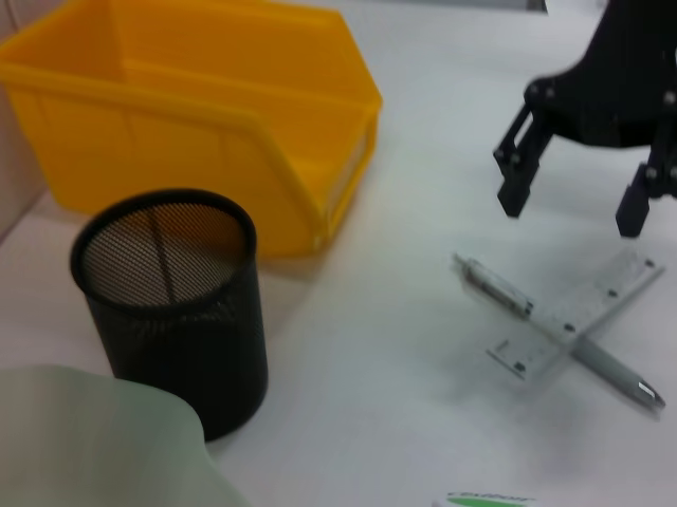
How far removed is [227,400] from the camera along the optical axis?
325 mm

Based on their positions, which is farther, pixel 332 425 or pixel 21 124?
pixel 21 124

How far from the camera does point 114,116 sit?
38.5 cm

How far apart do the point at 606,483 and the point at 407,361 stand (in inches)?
4.63

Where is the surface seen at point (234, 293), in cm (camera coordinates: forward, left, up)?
(28.3, 4.3, -1.6)

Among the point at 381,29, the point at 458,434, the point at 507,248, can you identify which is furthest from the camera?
the point at 381,29

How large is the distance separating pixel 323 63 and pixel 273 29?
4.2 centimetres

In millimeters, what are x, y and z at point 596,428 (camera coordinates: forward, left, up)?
(344, -140, -91)

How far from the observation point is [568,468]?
327mm

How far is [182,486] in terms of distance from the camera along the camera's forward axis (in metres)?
0.271

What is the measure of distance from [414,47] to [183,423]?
1.660ft

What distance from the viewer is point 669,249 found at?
0.446 meters

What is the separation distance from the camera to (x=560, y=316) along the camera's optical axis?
0.386 m

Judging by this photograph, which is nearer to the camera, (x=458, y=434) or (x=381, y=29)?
(x=458, y=434)

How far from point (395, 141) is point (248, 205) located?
0.623 ft

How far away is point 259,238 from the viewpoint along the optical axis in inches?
16.58

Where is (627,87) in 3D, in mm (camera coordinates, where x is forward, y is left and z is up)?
(262, -119, 68)

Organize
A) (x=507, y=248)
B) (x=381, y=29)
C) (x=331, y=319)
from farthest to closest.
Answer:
(x=381, y=29) → (x=507, y=248) → (x=331, y=319)

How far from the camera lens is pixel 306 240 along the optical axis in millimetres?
404

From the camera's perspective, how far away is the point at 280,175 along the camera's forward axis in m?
0.372

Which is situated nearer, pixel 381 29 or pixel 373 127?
pixel 373 127

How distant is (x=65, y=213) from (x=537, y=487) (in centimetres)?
36.4

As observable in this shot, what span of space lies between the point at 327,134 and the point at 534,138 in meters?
0.212
